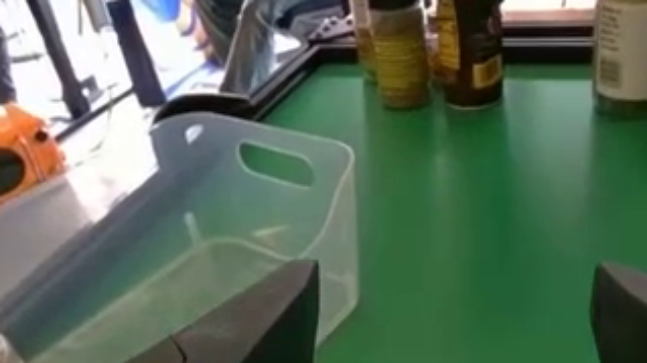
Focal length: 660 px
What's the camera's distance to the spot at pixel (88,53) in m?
3.15 m.

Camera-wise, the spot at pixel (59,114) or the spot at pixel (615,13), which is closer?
The spot at pixel (615,13).

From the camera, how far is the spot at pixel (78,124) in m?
2.82 m.

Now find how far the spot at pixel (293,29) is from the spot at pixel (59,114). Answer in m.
1.14 m.

